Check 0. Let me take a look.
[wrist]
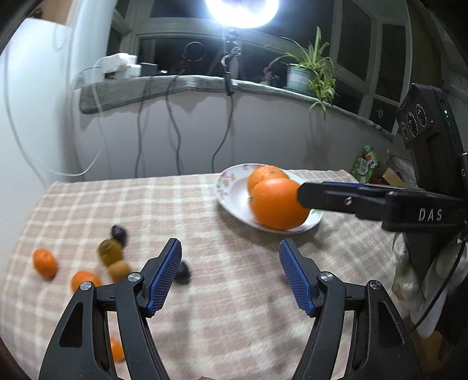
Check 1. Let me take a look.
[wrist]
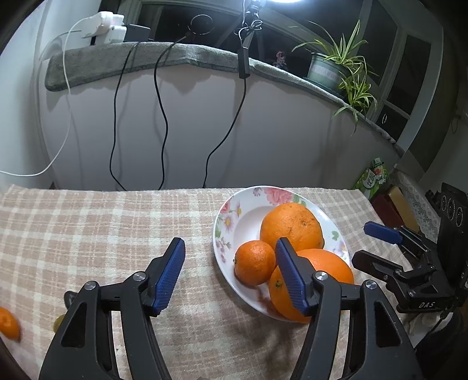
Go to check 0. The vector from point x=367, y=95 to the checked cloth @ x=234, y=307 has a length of two hundred thirty-one centimetres.
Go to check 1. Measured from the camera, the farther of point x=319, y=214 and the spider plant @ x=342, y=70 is the spider plant @ x=342, y=70.
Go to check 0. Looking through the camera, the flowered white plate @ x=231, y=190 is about twenty-nine centimetres away.
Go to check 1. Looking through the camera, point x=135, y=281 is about seven centimetres away.
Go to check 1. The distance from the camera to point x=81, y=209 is seventeen centimetres.
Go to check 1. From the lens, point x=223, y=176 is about forty-nine centimetres away.
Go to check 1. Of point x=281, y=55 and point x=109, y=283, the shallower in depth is point x=109, y=283.
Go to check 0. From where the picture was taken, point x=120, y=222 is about twenty-two centimetres away.
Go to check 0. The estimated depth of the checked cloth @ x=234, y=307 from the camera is fifteen centimetres.
